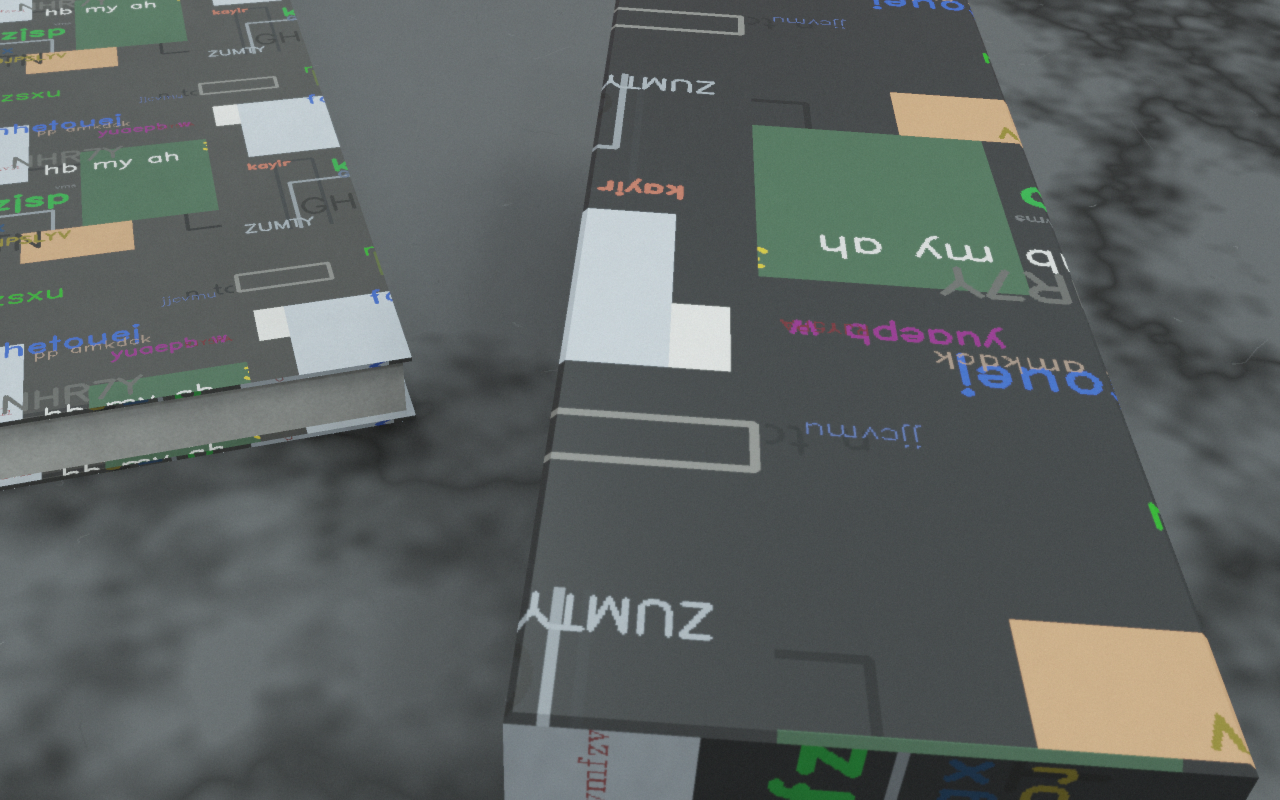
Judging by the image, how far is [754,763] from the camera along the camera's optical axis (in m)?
0.123

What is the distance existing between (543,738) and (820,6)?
17.5 cm

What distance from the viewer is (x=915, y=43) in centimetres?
24.2

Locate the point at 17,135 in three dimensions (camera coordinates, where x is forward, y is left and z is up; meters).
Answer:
(0.312, 0.148, 0.063)

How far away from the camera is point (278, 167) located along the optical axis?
12.07 inches

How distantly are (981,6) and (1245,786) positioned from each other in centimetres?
37.1

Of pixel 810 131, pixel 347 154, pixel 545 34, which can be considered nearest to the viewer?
pixel 810 131

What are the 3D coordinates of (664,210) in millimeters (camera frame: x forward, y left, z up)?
(191, -4, 28)

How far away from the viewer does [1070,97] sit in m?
0.394

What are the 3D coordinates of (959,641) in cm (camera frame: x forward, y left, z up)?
(13.0, -3.2, -2.4)

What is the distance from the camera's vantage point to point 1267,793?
205mm

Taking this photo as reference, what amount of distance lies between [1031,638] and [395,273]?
0.669 ft

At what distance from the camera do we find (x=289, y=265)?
275mm

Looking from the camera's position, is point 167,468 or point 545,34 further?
point 545,34

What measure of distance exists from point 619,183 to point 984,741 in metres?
0.105

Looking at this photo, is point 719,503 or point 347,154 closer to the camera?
point 719,503

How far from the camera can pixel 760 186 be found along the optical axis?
198 mm

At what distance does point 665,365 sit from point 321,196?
16.0 cm

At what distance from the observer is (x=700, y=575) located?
0.443 feet

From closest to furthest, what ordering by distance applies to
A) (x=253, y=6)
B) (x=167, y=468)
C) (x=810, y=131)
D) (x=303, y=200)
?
(x=810, y=131) < (x=167, y=468) < (x=303, y=200) < (x=253, y=6)

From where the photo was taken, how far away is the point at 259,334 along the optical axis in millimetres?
256
